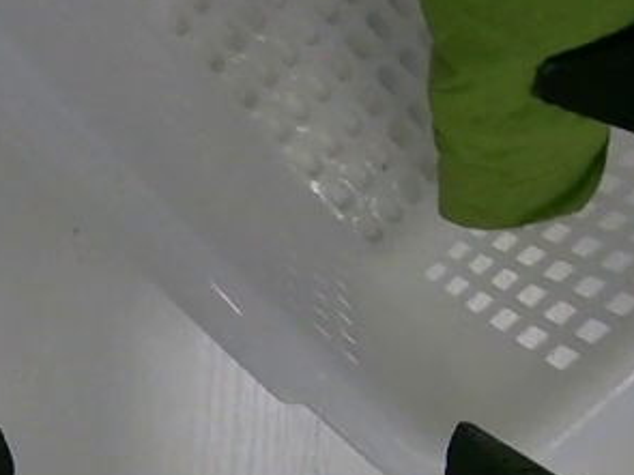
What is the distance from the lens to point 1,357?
28.2 cm

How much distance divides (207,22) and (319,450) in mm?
154

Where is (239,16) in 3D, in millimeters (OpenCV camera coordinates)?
(-26, -71, 282)

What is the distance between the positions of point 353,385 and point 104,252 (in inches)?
4.72

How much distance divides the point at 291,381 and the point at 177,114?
0.362 ft

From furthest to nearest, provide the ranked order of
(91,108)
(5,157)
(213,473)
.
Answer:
1. (213,473)
2. (5,157)
3. (91,108)

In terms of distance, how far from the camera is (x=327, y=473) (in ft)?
1.015

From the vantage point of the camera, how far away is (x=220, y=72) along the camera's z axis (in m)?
0.282

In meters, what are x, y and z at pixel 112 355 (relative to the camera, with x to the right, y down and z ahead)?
(-0.072, 0.041, 0.289)

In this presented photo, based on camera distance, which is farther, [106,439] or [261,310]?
[106,439]

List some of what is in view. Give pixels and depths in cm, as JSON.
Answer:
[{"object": "napkin", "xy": [519, 35], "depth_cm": 19.9}, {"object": "basket", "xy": [250, 142], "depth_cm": 28.5}]

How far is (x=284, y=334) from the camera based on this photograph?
0.199 m

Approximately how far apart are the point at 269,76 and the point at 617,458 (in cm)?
19.7

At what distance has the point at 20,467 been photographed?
0.944 feet

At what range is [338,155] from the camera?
0.293m

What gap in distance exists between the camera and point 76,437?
290 mm

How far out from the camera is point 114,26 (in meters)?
0.269

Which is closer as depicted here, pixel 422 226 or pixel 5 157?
pixel 5 157
